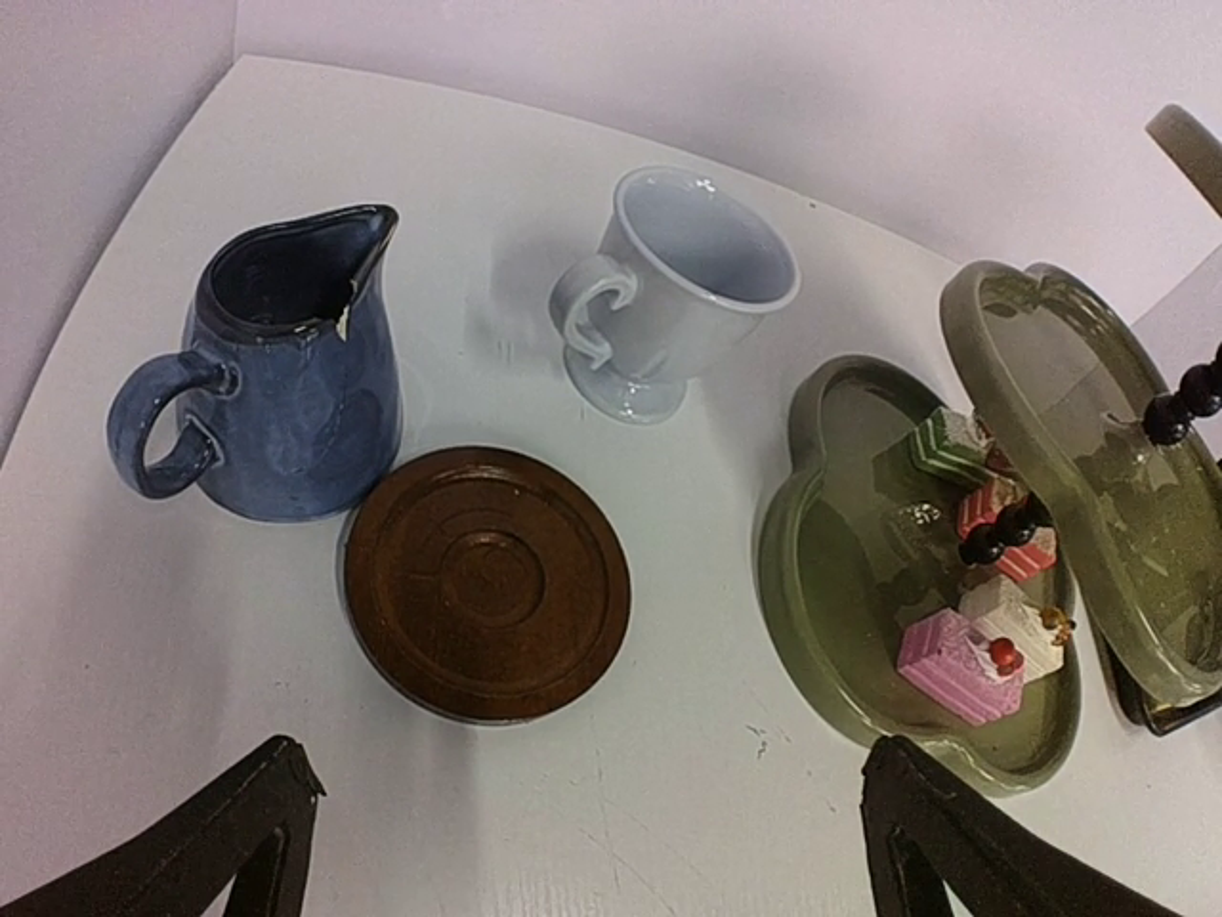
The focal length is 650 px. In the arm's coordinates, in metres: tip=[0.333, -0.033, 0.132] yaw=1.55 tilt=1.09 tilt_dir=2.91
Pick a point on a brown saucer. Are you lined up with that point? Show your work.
Brown saucer: pixel (487, 583)
Spot straight below the gripper: (452, 811)
Offset right in the picture ≈ 0.005 m
Offset up in the picture ≈ 0.085 m
Picture right, in the arm's axes = (cos(yaw), sin(yaw)) = (cos(1.55), sin(1.55)) = (0.021, 1.000)
Picture up, in the arm's axes = (-sin(yaw), cos(yaw)) = (-1.000, 0.021)
Move = offset right * picture right + offset up * picture up = 0.005 * (0.021, 1.000) + 0.085 * (-1.000, 0.021) = (-0.085, 0.007) m
Target = tip + move = (0.333, -0.033) + (-0.085, 0.007) = (0.248, -0.026) m
Length of the move = sqrt((-0.085)^2 + 0.007^2) = 0.085 m
Lined up (within 0.02 m)? 0.085 >= 0.02, so no
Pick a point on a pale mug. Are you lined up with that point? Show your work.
Pale mug: pixel (686, 287)
Spot straight below the gripper: (452, 811)
Offset right in the picture ≈ 0.049 m
Offset up in the picture ≈ 0.170 m
Picture right, in the arm's axes = (cos(yaw), sin(yaw)) = (cos(1.55), sin(1.55)) = (0.021, 1.000)
Picture up, in the arm's axes = (-sin(yaw), cos(yaw)) = (-1.000, 0.021)
Move = offset right * picture right + offset up * picture up = 0.049 * (0.021, 1.000) + 0.170 * (-1.000, 0.021) = (-0.169, 0.053) m
Target = tip + move = (0.333, -0.033) + (-0.169, 0.053) = (0.164, 0.020) m
Length of the move = sqrt((-0.169)^2 + 0.053^2) = 0.177 m
Lined up (within 0.02 m)? 0.177 >= 0.02, so no
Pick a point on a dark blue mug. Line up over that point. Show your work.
Dark blue mug: pixel (289, 383)
Spot straight below the gripper: (452, 811)
Offset right in the picture ≈ -0.074 m
Offset up in the picture ≈ 0.111 m
Picture right, in the arm's axes = (cos(yaw), sin(yaw)) = (cos(1.55), sin(1.55)) = (0.021, 1.000)
Picture up, in the arm's axes = (-sin(yaw), cos(yaw)) = (-1.000, 0.021)
Move = offset right * picture right + offset up * picture up = -0.074 * (0.021, 1.000) + 0.111 * (-1.000, 0.021) = (-0.113, -0.072) m
Target = tip + move = (0.333, -0.033) + (-0.113, -0.072) = (0.220, -0.105) m
Length of the move = sqrt((-0.113)^2 + (-0.072)^2) = 0.134 m
Already lined up (within 0.02 m)? 0.134 >= 0.02, so no
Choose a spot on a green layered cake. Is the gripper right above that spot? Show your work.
Green layered cake: pixel (949, 446)
Spot straight below the gripper: (452, 811)
Offset right in the picture ≈ 0.268 m
Offset up in the picture ≈ 0.194 m
Picture right, in the arm's axes = (cos(yaw), sin(yaw)) = (cos(1.55), sin(1.55)) = (0.021, 1.000)
Picture up, in the arm's axes = (-sin(yaw), cos(yaw)) = (-1.000, 0.021)
Move = offset right * picture right + offset up * picture up = 0.268 * (0.021, 1.000) + 0.194 * (-1.000, 0.021) = (-0.188, 0.272) m
Target = tip + move = (0.333, -0.033) + (-0.188, 0.272) = (0.145, 0.239) m
Length of the move = sqrt((-0.188)^2 + 0.272^2) = 0.331 m
Lined up (within 0.02 m)? 0.331 >= 0.02, so no
